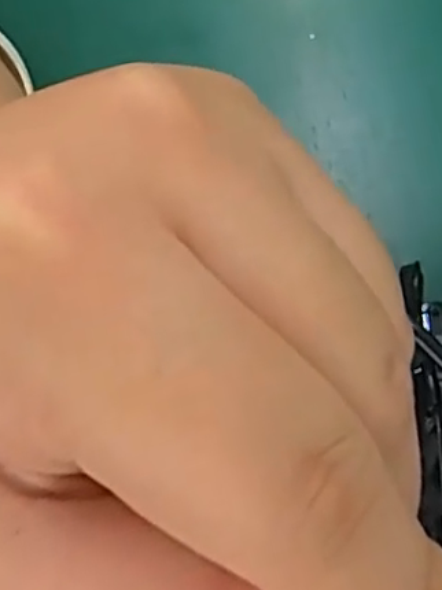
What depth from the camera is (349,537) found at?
8.6cm

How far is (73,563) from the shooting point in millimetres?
106

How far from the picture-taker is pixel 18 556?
106 mm

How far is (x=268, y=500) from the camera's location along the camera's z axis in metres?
0.082

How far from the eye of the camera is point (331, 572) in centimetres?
8.6

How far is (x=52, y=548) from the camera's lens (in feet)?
0.349

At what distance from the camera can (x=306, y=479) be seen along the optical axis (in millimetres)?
83

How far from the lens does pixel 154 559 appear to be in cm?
10.6

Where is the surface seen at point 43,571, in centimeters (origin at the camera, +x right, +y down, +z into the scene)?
(-2.0, 3.2, 10.7)

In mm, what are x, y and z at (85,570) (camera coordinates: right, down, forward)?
(-15, 32, 106)

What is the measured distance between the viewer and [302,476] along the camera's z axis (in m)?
0.083
